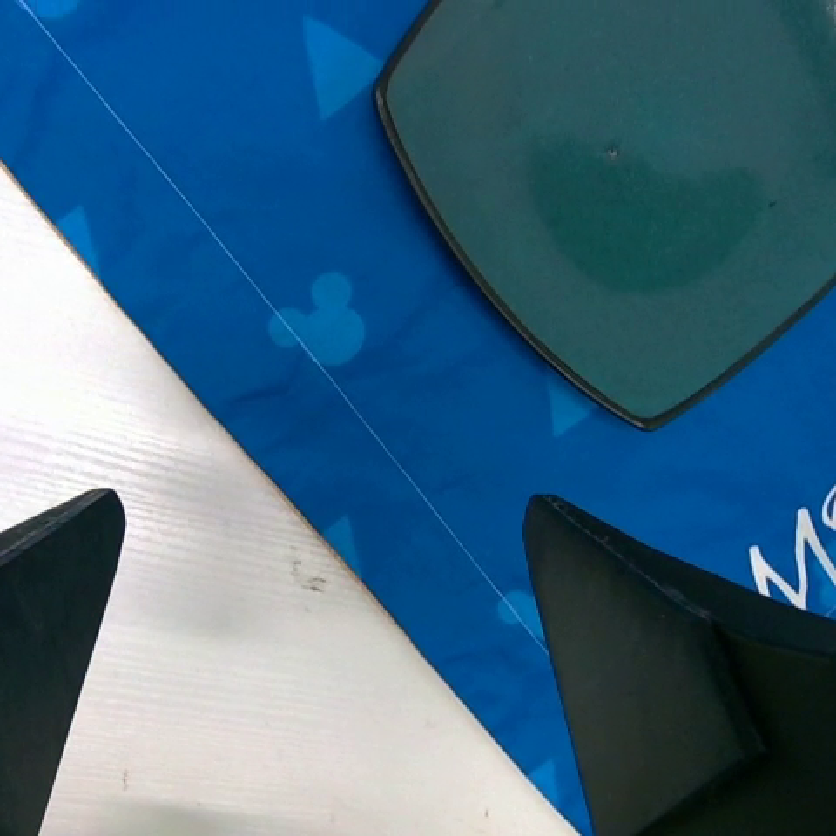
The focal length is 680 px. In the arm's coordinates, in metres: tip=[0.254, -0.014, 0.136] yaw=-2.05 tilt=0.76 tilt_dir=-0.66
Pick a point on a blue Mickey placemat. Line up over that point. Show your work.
Blue Mickey placemat: pixel (199, 140)
Going straight down, the gripper lands at: (284, 429)
Offset right in the picture ~ -0.030 m
Offset up in the picture ~ 0.106 m
Picture right, in the arm's axes = (cos(yaw), sin(yaw)) = (cos(-2.05), sin(-2.05)) = (-0.461, -0.887)
Picture up, in the arm's axes = (-sin(yaw), cos(yaw)) = (0.887, -0.461)
Move = offset right * picture right + offset up * picture up = -0.030 * (-0.461, -0.887) + 0.106 * (0.887, -0.461) = (0.108, -0.022) m
Goal = tip + move = (0.254, -0.014) + (0.108, -0.022) = (0.362, -0.036) m
Length of the move = sqrt(0.108**2 + (-0.022)**2) = 0.110 m
Lined up to begin with (within 0.02 m)? 0.110 >= 0.02, so no
